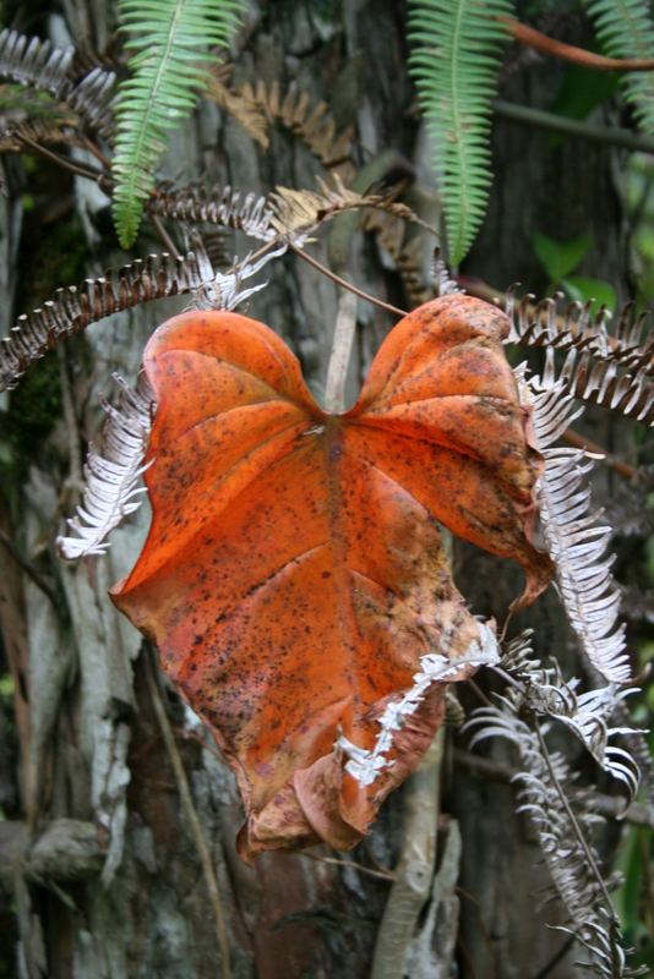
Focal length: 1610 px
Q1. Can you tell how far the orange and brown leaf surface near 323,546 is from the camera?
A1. Somewhere near 60.2 centimeters.

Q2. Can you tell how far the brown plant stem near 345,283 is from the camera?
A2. Somewhere near 64.6 centimeters.

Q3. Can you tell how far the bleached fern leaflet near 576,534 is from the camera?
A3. Somewhere near 57.9 centimeters.

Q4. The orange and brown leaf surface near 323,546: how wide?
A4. It measures about 14.2 centimeters.

